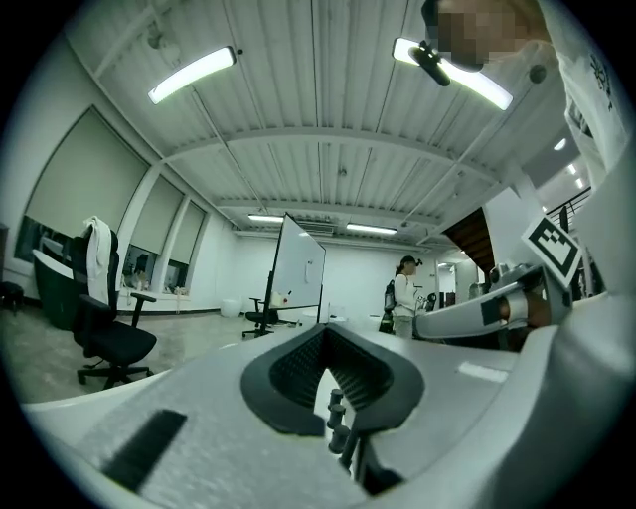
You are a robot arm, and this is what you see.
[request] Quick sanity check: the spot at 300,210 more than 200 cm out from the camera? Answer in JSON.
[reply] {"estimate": true}
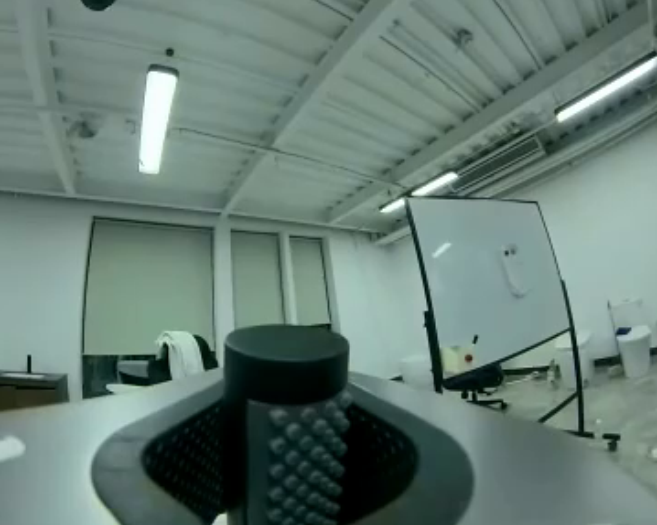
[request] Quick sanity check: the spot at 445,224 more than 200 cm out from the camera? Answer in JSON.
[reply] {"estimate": false}
